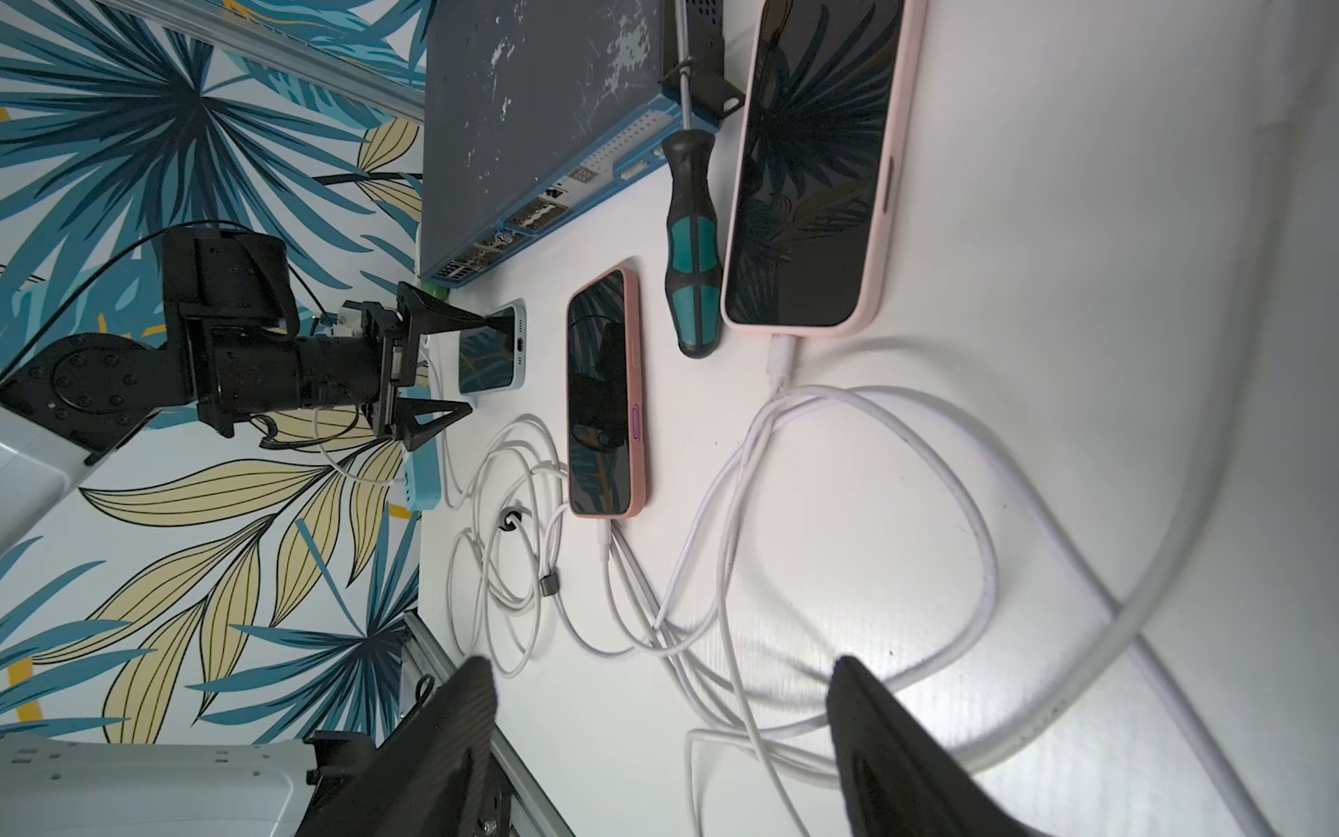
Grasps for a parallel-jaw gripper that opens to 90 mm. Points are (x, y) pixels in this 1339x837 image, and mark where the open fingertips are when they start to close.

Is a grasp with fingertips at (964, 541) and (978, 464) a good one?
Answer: No

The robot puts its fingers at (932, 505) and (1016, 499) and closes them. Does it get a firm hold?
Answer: Yes

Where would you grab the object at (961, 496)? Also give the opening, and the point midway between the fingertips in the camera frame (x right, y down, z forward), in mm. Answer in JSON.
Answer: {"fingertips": [[940, 530], [1037, 513]], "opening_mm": 28, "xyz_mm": [106, 33, 152]}

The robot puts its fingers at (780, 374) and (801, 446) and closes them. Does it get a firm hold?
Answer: Yes

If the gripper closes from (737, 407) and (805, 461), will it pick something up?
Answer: Yes

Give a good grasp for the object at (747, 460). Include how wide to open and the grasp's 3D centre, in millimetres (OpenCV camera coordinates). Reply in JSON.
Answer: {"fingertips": [[732, 447], [774, 490]], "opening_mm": 31, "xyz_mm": [45, 25, 224]}

